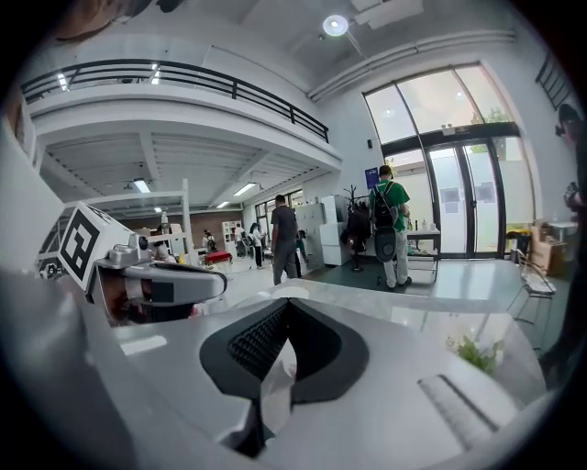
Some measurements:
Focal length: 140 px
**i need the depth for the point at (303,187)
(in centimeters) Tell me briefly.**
From where the picture was taken, the point at (303,187) is about 428.2 centimeters away.

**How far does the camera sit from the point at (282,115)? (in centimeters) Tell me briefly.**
From where the picture was taken, the point at (282,115) is about 236.6 centimeters away.

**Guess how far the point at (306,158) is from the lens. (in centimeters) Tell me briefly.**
The camera sees the point at (306,158) at a depth of 250.9 centimeters.

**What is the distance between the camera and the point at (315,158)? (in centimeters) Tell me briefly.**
The distance between the lens and the point at (315,158) is 254.2 centimeters.

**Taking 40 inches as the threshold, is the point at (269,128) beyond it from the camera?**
yes

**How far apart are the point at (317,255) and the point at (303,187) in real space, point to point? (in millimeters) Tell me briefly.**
The real-world distance between the point at (317,255) and the point at (303,187) is approximately 2169 millimeters.

